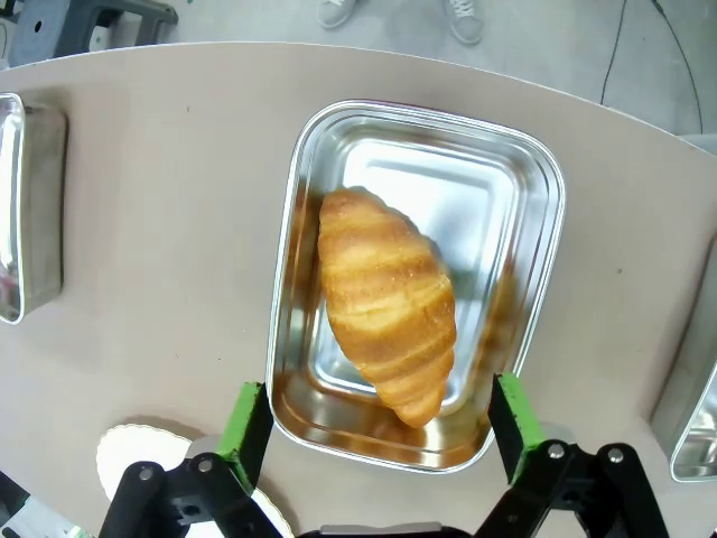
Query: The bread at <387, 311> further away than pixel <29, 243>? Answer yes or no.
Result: No
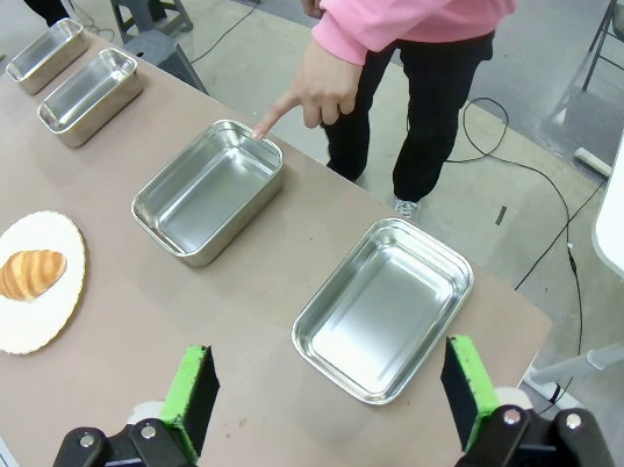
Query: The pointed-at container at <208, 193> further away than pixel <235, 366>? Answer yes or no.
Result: Yes
